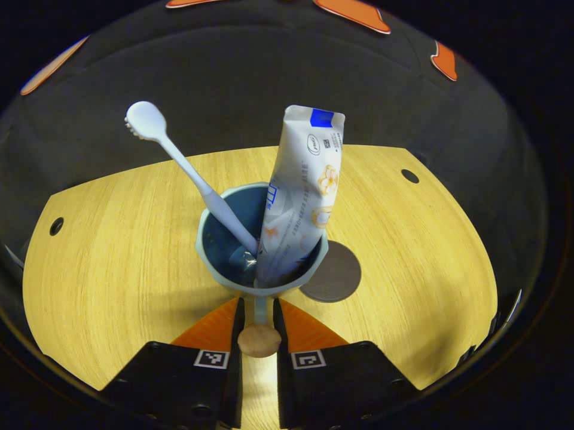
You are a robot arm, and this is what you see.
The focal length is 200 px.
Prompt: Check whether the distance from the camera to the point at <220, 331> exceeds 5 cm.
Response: Yes.

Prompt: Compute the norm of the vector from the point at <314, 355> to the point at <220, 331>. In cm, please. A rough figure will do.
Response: 5 cm.

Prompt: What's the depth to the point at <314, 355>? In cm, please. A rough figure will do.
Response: 6 cm.

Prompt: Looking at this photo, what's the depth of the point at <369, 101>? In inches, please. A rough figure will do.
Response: 13 in.

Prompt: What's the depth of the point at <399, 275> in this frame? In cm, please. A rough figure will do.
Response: 27 cm.

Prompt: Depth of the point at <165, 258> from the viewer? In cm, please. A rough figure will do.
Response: 24 cm.

